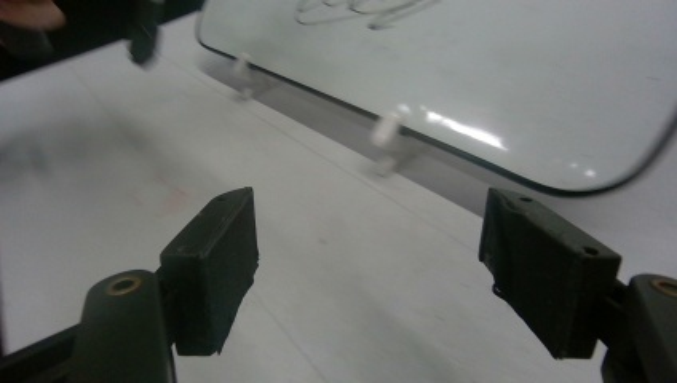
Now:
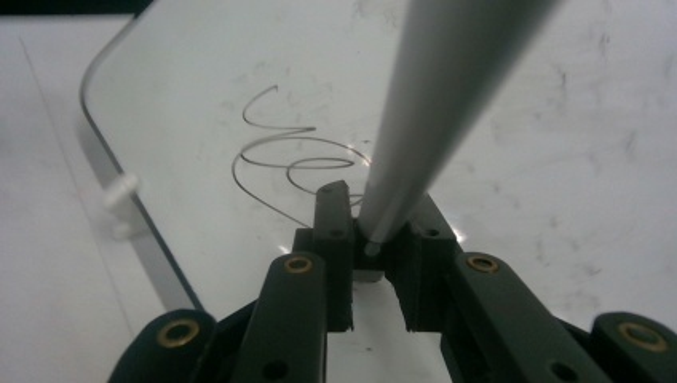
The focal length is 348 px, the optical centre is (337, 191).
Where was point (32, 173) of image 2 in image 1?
[188, 90]
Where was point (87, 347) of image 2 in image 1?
[251, 134]
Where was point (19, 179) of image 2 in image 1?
[183, 94]
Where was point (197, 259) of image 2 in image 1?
[292, 67]
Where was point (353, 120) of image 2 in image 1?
out of view
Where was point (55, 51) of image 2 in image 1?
[164, 42]
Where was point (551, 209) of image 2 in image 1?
out of view
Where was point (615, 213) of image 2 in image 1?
out of view
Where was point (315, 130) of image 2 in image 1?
out of view
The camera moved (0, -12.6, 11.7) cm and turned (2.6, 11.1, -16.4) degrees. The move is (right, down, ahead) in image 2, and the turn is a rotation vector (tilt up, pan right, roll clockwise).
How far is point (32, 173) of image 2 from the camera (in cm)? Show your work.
In image 1: (188, 90)
Lens distortion: small
Without the rotation = (188, 90) rotated by (-2.6, -11.1, 16.4) degrees = (141, 47)
Parallax in y = 47 - 173 = -126 px
Pixels from centre = 47 - 191 = -144 px
Depth = (focal length * move down - pixels from centre * move ahead) / parallax = (348 * (-12.6) - (-144) * 11.7) / (-126) = (-4384.8 - (-1684.8)) / (-126) = -2700 / (-126) = 21.4 cm
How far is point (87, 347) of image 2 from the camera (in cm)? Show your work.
In image 1: (251, 134)
Lens distortion: small
Without the rotation = (251, 134) rotated by (-2.6, -11.1, 16.4) degrees = (196, 114)
Parallax in y = 114 - 347 = -233 px
Pixels from centre = 114 - 191 = -77 px
Depth = (focal length * move down - pixels from centre * move ahead) / parallax = (348 * (-12.6) - (-77) * 11.7) / (-233) = (-4384.8 - (-900.9)) / (-233) = -3483.9 / (-233) = 15.0 cm
